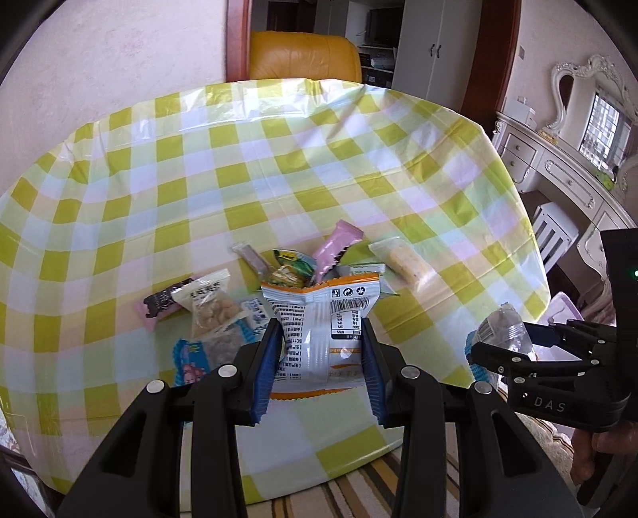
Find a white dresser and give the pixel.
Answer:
[558,167]

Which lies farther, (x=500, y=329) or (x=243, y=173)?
(x=243, y=173)

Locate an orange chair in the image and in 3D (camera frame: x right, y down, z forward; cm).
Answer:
(303, 56), at (-8.8, -113.0, 97.0)

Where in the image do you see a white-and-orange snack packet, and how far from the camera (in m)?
(323, 331), 0.104 m

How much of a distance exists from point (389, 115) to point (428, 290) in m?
0.427

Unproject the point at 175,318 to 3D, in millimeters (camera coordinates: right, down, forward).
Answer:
(-153, 56, 223)

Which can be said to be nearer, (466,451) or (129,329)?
(466,451)

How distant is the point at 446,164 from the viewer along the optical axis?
38.9 centimetres

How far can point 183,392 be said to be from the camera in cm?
6.8

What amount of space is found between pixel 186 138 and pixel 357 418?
531 millimetres

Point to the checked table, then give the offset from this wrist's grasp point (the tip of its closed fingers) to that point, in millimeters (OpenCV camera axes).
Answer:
(279, 167), offset (-73, -213, 291)

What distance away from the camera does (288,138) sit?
0.458m

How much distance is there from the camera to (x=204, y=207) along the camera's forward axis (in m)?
0.346

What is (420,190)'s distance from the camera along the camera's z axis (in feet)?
1.341

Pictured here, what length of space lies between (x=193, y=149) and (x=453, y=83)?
1.926m

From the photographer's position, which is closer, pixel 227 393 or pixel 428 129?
pixel 227 393

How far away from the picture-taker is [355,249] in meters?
0.312

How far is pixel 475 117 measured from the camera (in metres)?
1.155

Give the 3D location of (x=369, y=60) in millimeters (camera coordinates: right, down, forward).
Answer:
(578, -2374, 2069)

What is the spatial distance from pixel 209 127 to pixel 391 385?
0.529m

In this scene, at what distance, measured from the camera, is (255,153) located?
428mm
